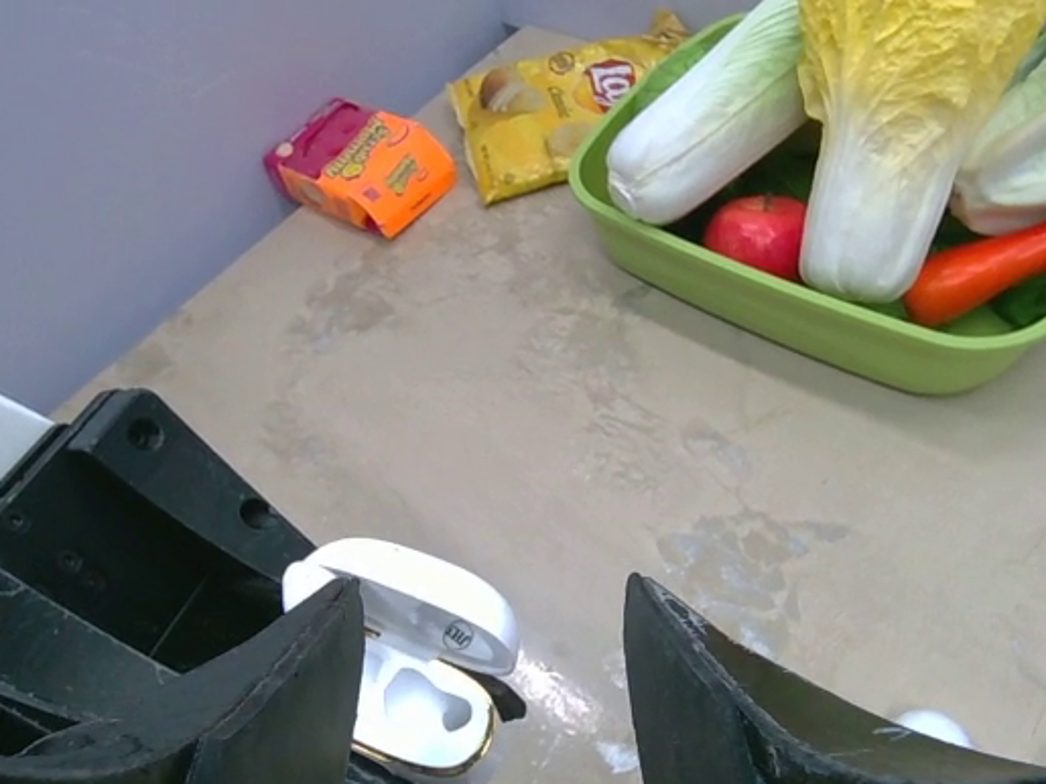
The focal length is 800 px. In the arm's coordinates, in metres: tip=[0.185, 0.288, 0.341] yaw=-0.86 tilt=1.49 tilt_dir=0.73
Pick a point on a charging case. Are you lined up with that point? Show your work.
Charging case: at (437, 622)
Going straight down, the gripper lands at: (507, 634)
Offset right in the picture ≈ -0.015 m
Offset up in the picture ≈ 0.004 m
Picture right, in the arm's axes = (cos(yaw), sin(yaw)) = (cos(-0.86), sin(-0.86)) = (0.652, -0.758)
Picture up, in the arm's axes = (-sin(yaw), cos(yaw)) = (0.758, 0.652)
Move = offset right × picture right + offset up × picture up = -0.015 × (0.652, -0.758) + 0.004 × (0.758, 0.652) = (-0.007, 0.014) m
New position = tip + move = (0.185, 0.288) + (-0.007, 0.014) = (0.178, 0.302) m
Length of the move = √((-0.007)² + 0.014²) = 0.016 m
Lined up (within 0.02 m)? 0.016 < 0.02, so yes
